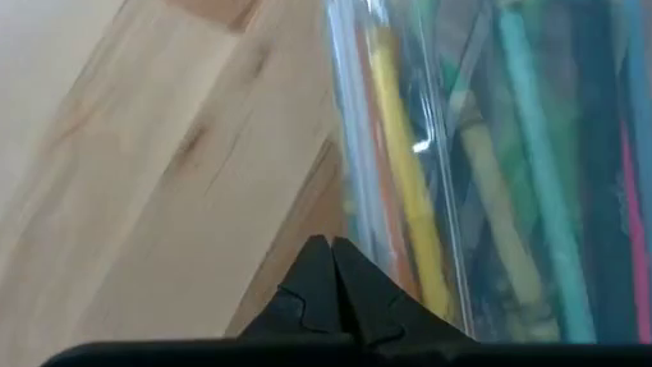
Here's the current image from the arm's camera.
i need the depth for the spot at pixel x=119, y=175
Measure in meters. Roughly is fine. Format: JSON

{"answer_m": 0.14}

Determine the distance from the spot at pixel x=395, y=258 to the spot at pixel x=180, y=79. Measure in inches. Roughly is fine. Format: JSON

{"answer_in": 4}

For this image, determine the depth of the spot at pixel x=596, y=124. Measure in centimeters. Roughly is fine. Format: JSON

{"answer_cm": 15}

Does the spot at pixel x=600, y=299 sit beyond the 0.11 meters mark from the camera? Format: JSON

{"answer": true}

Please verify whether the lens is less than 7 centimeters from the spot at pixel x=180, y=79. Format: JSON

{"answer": false}

